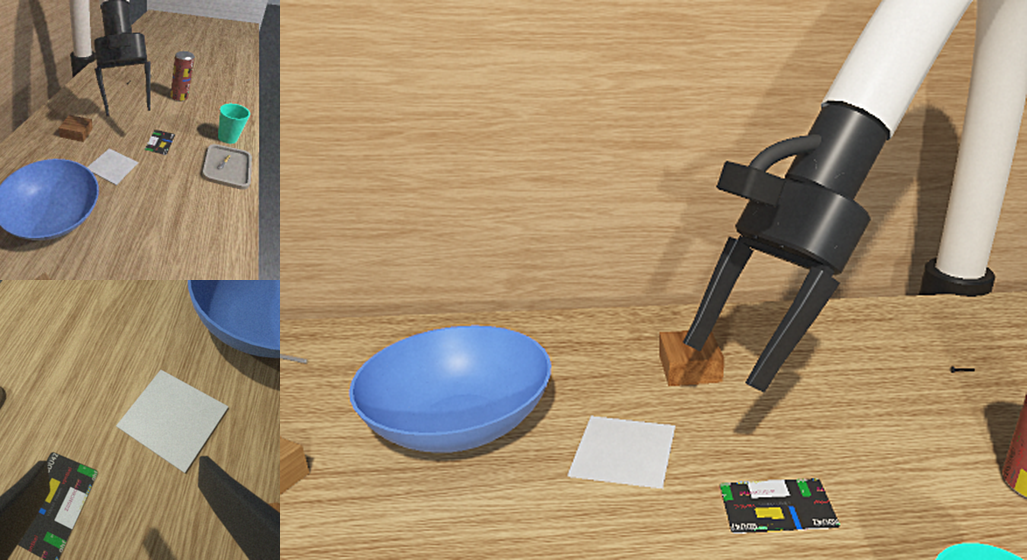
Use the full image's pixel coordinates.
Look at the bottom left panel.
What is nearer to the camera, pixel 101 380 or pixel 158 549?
pixel 158 549

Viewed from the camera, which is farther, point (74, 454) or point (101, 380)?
point (101, 380)

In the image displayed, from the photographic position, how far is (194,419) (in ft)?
0.777

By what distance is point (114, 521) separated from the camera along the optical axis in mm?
208

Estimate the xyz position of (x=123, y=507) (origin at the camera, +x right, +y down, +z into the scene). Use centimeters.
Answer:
(-1.5, 7.9, 21.2)

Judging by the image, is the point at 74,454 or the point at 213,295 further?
the point at 213,295

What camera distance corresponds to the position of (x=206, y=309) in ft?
0.891

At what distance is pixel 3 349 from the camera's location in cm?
29.3

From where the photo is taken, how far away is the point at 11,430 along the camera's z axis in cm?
24.8

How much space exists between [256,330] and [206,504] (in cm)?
19.8

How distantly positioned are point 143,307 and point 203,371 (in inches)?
4.68

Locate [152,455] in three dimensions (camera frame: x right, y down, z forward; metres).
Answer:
(0.012, 0.034, 0.228)

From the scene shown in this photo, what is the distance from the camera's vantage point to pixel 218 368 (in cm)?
26.0

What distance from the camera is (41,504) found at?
117 millimetres

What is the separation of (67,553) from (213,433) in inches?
6.74

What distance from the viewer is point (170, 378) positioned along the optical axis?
10.10 inches

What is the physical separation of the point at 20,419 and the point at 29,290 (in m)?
0.204
